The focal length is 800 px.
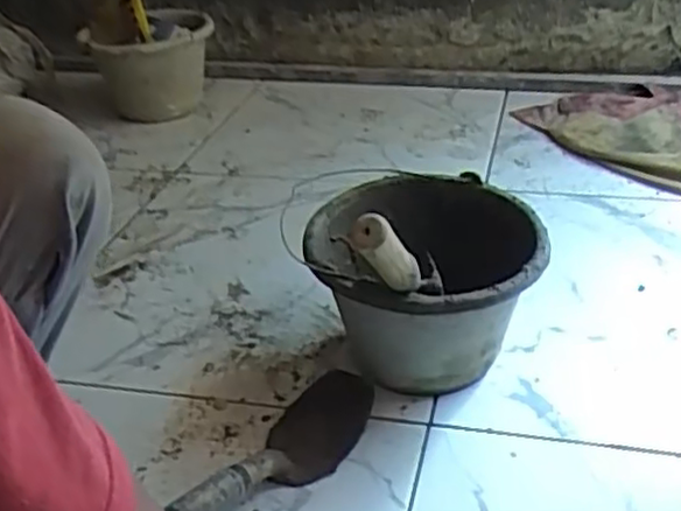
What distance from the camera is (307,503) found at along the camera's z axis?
2.374 feet

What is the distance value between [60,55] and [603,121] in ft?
3.491

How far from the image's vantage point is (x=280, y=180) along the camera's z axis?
50.38 inches

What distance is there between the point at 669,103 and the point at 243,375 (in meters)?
0.931

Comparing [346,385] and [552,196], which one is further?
[552,196]

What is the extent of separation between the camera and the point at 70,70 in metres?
1.598

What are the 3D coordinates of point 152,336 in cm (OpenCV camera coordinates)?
(-21.9, 9.5, 94.5)

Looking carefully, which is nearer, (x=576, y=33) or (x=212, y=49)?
(x=576, y=33)

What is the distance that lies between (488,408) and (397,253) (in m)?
0.244

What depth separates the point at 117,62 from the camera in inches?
56.31

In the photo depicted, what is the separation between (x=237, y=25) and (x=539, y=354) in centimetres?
107.3

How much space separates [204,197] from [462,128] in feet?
1.558

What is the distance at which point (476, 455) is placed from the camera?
0.753 m

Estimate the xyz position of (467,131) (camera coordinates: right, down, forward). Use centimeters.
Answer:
(22.3, -21.9, 139.5)

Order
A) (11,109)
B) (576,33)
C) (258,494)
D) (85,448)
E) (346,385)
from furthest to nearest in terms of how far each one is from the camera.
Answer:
1. (576,33)
2. (346,385)
3. (258,494)
4. (11,109)
5. (85,448)

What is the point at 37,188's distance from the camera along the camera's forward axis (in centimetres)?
46.6

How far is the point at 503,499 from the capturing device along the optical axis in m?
0.703

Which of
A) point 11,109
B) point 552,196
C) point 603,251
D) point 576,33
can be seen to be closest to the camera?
point 11,109

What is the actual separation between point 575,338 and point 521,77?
0.794 m

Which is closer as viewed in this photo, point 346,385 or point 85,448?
point 85,448

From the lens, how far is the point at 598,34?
153.3cm

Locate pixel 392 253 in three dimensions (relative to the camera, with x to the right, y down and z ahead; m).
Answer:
(0.041, -0.001, 0.633)

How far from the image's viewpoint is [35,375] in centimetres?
27.3
